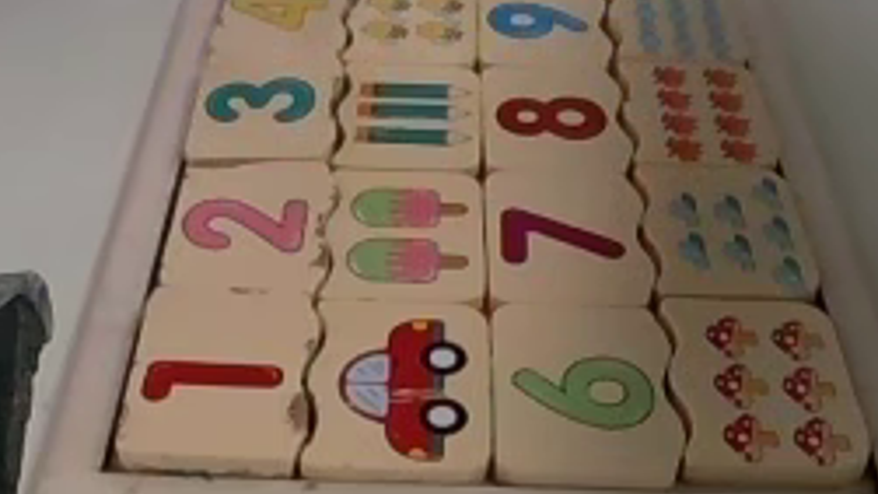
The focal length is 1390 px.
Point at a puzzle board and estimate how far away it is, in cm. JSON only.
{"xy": [480, 261], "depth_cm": 23.9}
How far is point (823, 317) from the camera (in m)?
0.230
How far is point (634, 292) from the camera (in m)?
0.233
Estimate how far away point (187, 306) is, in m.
0.228
